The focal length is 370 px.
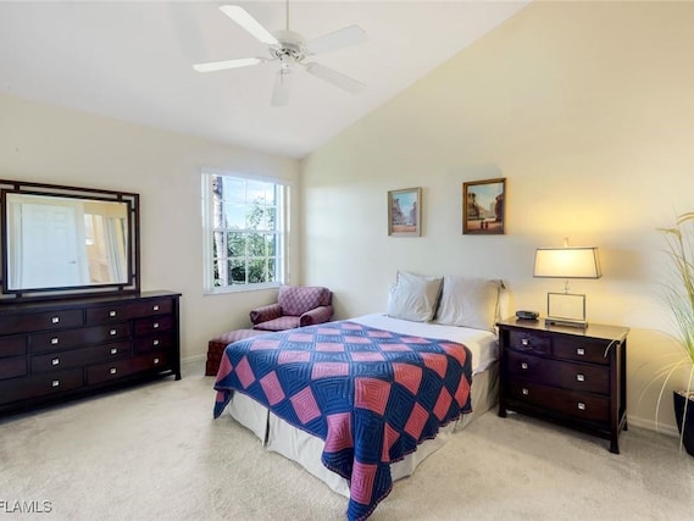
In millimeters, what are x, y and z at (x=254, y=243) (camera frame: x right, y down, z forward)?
(-1241, -230, 5014)

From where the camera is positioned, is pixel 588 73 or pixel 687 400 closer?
pixel 687 400

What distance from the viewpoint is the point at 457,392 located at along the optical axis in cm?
252

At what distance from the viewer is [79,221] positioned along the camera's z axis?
3.48 meters

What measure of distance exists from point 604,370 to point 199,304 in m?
4.00

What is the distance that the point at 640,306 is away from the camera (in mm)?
2730

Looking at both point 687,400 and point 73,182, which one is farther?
point 73,182

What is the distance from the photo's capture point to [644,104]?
8.75 ft

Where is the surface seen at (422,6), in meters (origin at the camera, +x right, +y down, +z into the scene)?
(0.60, -2.01, 2.92)

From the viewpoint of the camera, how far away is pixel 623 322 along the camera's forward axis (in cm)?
280

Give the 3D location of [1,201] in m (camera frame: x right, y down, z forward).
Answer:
(-2.81, -0.48, 3.10)

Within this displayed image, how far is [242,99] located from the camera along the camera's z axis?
3.71m

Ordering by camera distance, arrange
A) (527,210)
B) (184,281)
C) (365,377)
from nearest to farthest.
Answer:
(365,377) → (527,210) → (184,281)

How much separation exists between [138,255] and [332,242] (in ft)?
7.32

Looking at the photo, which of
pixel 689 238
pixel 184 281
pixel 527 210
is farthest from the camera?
pixel 184 281

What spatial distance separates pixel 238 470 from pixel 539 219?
3.00 m

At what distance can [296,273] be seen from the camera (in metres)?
5.40

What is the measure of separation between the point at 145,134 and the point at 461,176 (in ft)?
10.8

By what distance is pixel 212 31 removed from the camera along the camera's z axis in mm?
2811

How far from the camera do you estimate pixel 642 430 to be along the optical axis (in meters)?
2.70

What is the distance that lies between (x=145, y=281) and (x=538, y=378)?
12.5ft

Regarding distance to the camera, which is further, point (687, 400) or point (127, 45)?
point (127, 45)

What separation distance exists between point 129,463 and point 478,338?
2.57 meters
